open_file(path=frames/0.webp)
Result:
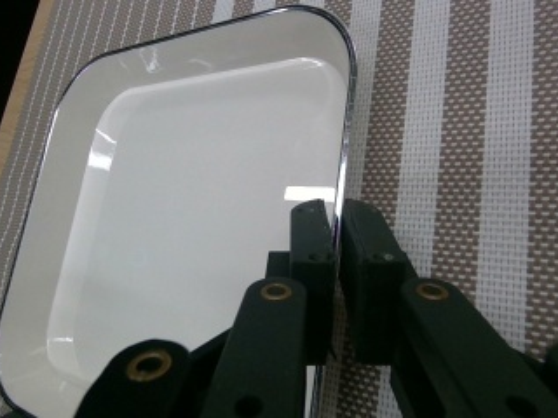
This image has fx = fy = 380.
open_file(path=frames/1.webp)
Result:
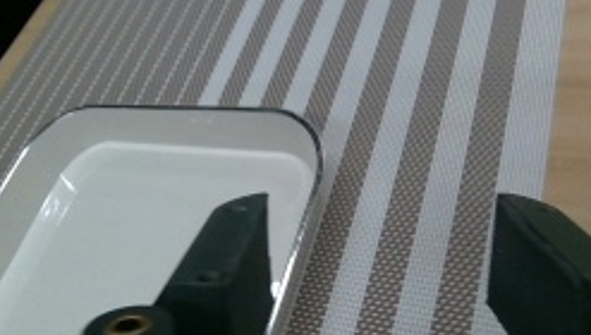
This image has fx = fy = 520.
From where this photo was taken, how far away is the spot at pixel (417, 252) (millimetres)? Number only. 160
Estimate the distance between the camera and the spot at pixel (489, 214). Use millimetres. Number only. 157
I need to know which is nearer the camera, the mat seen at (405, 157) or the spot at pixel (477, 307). spot at pixel (477, 307)
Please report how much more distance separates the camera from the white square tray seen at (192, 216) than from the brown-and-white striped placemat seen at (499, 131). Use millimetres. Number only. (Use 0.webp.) 41
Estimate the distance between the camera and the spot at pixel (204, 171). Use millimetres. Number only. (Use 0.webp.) 143
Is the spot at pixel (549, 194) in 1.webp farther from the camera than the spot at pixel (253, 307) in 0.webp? Yes.
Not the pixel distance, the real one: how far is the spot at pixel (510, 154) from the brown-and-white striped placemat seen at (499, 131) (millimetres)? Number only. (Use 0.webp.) 7
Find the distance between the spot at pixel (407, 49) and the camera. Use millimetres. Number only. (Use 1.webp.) 208
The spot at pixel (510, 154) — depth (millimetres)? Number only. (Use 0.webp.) 97
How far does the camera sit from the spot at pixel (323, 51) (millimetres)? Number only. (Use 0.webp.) 121
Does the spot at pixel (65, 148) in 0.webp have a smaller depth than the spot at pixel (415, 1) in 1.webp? Yes.
